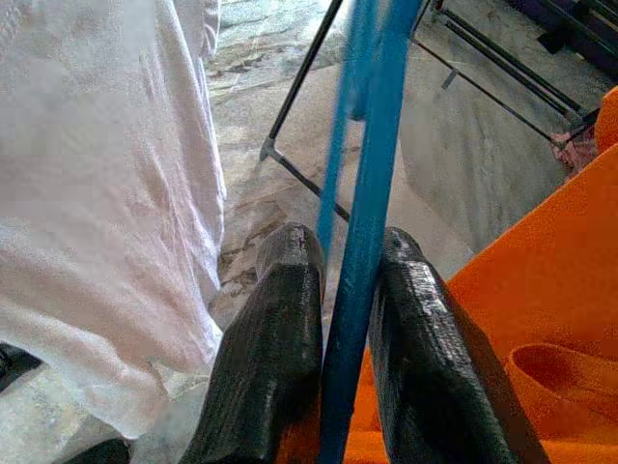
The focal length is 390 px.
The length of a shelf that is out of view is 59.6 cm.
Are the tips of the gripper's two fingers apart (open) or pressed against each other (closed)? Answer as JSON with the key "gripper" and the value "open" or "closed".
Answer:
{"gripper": "open"}
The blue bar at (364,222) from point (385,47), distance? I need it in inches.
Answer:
Approx. 1.5 in
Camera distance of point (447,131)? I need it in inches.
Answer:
Approx. 42.2 in
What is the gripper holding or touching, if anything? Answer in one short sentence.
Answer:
The gripper is touching a blue bar that runs between its fingers.
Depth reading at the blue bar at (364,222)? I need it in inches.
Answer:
Approx. 3.2 in
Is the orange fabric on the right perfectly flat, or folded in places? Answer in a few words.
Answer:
Folded in places
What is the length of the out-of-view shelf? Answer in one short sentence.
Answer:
The shelf is 59.6 cm long.
